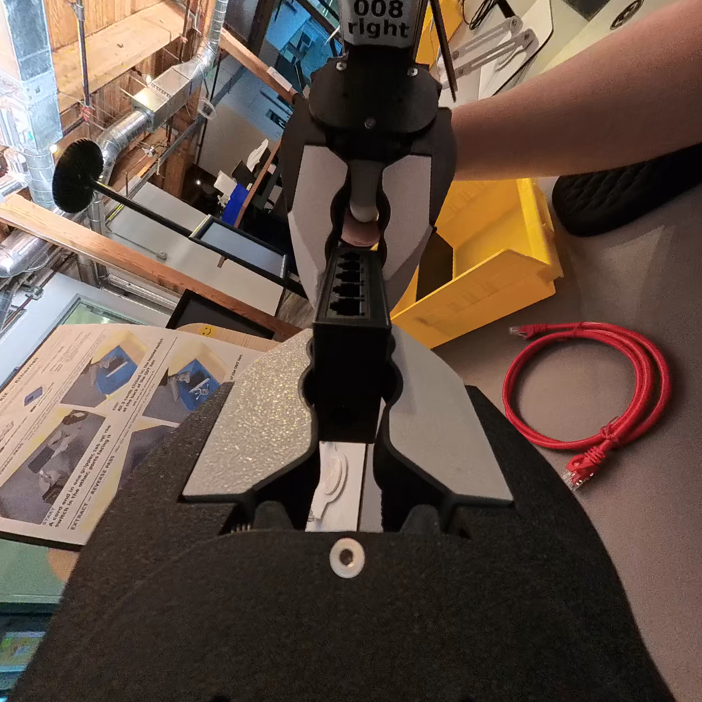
- distance from camera to the black switch at pixel <352, 299>?
- ~3.9 inches
- Say the depth of the point at <113, 61>.
- ~134.3 inches
- Please tell me whether the point at <644, 430> or the printed instruction sheet at pixel <94, 410> is farther from the camera.
- The printed instruction sheet at pixel <94, 410>
- Depth reading at the point at <174, 304>?
- ~173.0 inches
- Report the point-to-point distance between the printed instruction sheet at pixel <94, 410> and the black switch at pixel <352, 299>.
- ~18.2 inches
